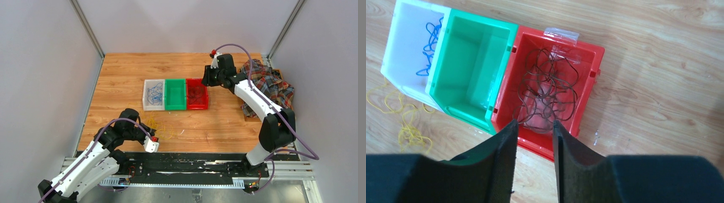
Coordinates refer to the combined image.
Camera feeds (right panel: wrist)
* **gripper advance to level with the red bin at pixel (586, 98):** 67 millimeters.
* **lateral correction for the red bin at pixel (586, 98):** Right by 60 millimeters.
